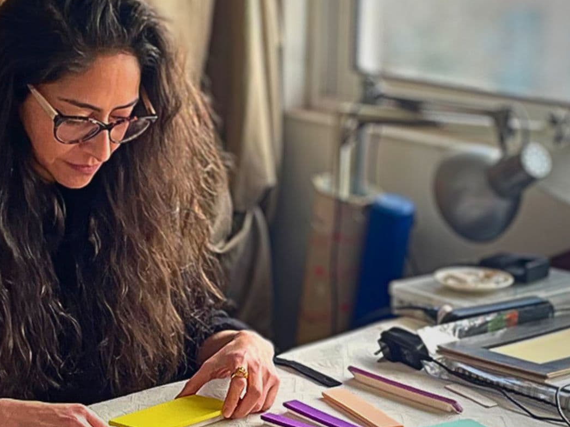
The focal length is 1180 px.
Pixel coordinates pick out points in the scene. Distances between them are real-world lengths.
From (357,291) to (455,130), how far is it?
0.46 m

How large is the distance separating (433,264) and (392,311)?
63cm

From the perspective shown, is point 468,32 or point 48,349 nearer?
point 48,349

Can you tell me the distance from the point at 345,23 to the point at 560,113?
28.0 inches

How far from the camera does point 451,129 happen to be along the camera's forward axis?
2724 millimetres

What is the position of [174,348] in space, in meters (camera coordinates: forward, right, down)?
(1.83, -0.17, 0.21)

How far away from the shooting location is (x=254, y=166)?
2.80 meters

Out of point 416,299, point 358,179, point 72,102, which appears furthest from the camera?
point 358,179

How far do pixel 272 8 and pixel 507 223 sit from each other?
3.00 ft

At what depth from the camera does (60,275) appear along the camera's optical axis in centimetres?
180

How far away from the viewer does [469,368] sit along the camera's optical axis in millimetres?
1724

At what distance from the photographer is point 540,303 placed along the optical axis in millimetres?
1961

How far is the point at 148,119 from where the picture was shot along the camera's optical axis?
175cm

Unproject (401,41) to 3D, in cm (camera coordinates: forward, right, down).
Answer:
(296, 29, -43)

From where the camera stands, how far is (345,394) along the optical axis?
5.42 feet

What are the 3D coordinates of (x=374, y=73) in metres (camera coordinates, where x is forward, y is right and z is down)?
(2.98, 0.23, -0.35)

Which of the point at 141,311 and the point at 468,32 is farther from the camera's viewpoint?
the point at 468,32

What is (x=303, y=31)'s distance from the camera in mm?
3066

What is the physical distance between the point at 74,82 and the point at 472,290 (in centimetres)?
79

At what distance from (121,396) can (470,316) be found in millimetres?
574

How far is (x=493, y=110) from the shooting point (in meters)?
2.27

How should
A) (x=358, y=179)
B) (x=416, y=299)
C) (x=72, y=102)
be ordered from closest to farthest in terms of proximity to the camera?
(x=72, y=102) < (x=416, y=299) < (x=358, y=179)
